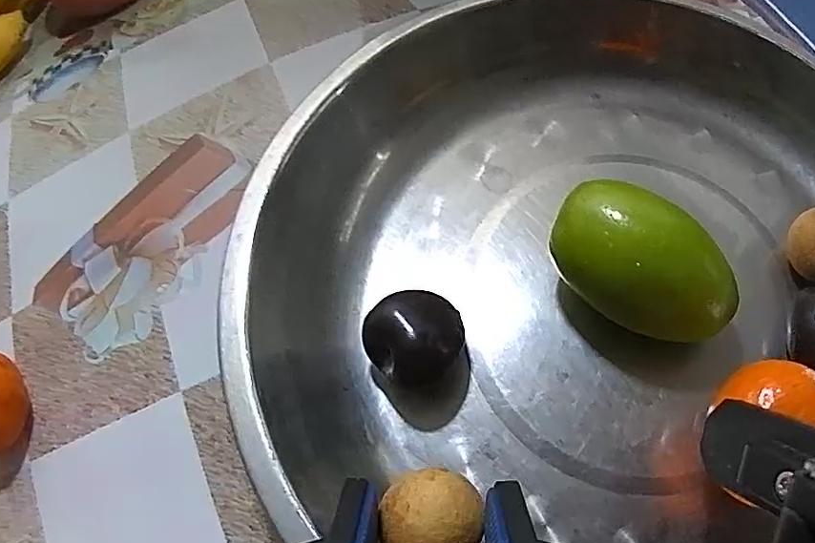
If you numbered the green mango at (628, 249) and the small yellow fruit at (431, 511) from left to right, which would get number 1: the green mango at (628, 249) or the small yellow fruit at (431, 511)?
the small yellow fruit
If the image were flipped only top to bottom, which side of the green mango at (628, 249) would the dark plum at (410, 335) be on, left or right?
left
